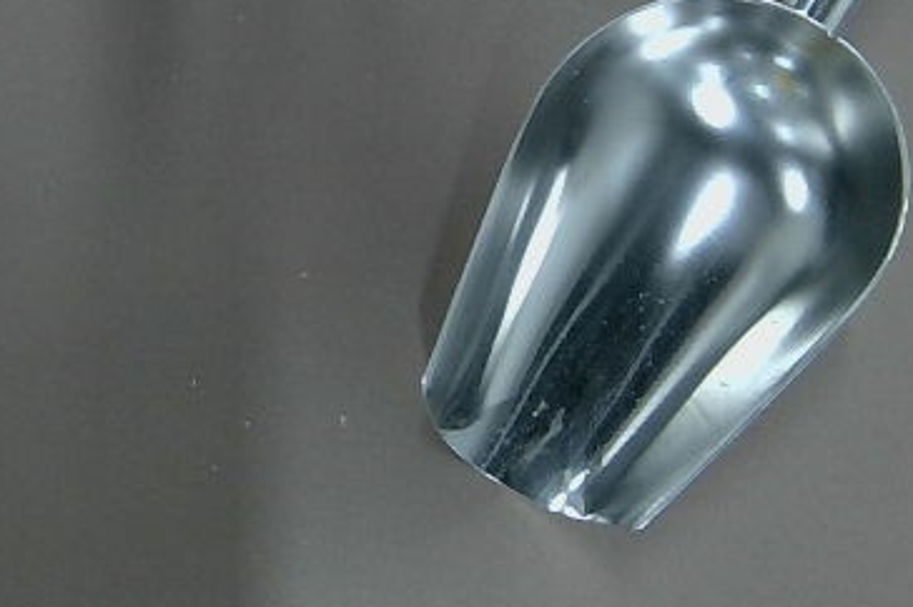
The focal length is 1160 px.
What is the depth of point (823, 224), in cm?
30.0
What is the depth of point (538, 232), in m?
0.306
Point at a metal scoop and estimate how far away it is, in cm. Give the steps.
Location: (673, 269)
Edge pixels: (647, 4), (904, 221)
Apparent span = sqrt((904 - 647)^2 + (221 - 4)^2) = 336 px
True span ≈ 8.3 cm
Depth = focal length * true span / apparent span = 1160 * 8.3 / 336 = 28.7 cm
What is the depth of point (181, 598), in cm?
32.3
